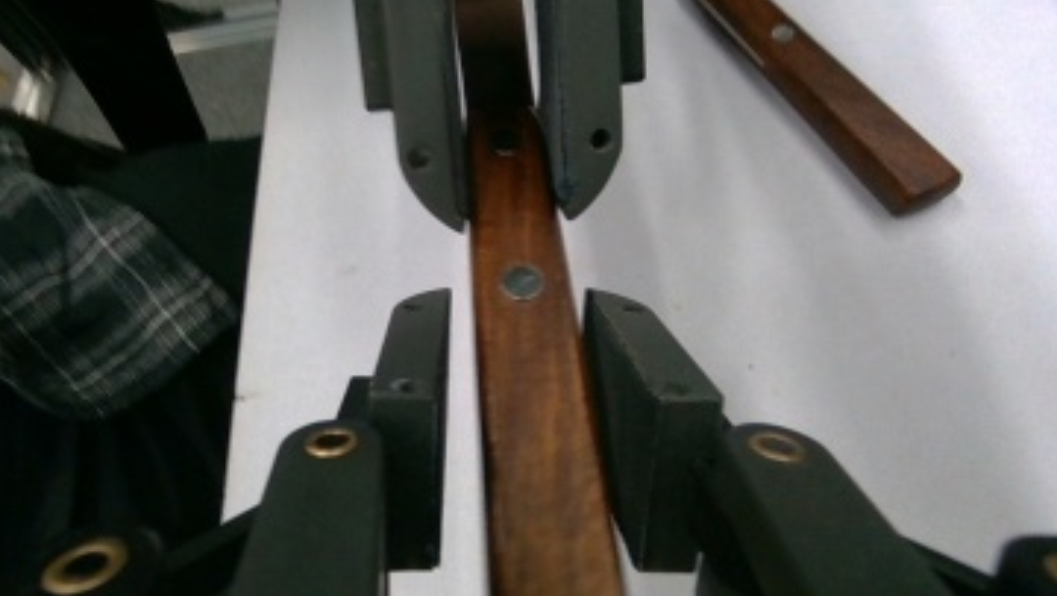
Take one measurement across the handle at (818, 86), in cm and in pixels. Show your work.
Real size ≈ 1.6 cm
Opposite edges: (796, 109), (839, 66)
Apparent size = √((839 − 796)² + (109 − 66)²) = 61 px
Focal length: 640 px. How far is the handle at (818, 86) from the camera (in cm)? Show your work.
Depth = focal length × real size / apparent size = 640 × 1.6 / 61 = 16.8 cm
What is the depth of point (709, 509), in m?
0.07
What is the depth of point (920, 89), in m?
0.18
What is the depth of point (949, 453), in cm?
13.7
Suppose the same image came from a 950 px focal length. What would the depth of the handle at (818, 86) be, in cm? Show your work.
Depth = focal length × real size / apparent size = 950 × 1.6 / 61 = 24.9 cm
